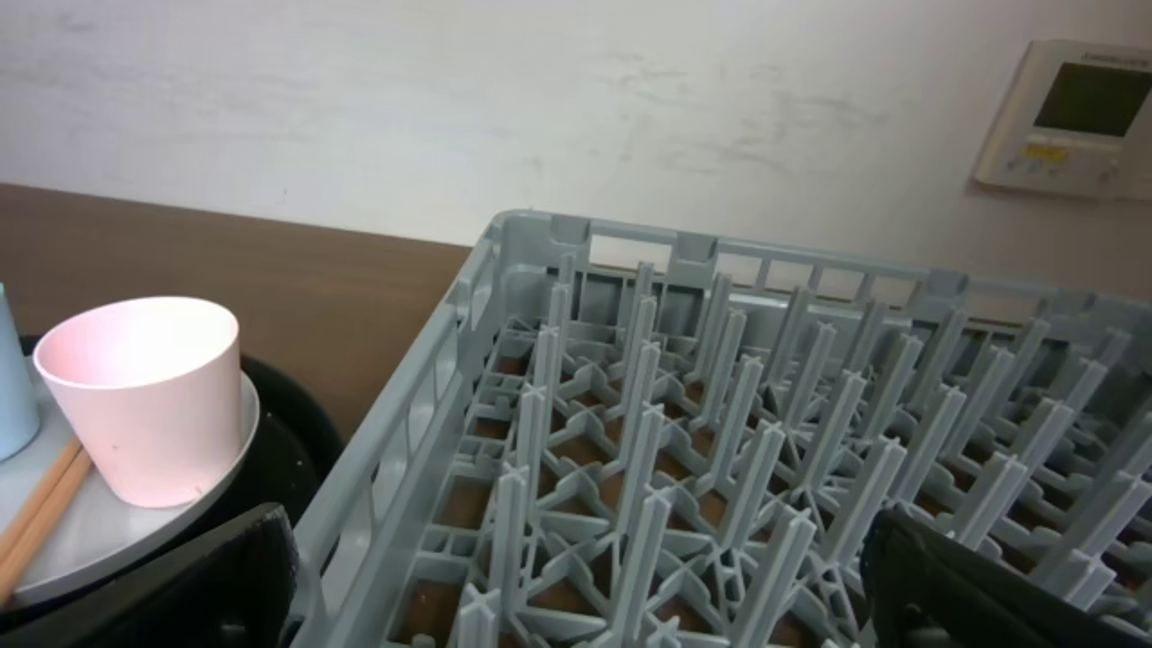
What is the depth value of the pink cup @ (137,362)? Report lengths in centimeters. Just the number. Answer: 28.7
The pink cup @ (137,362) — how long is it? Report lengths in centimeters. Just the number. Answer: 10.0
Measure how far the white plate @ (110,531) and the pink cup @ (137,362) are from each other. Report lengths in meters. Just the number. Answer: 0.080
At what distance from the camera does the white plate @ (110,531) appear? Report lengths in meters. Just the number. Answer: 0.273
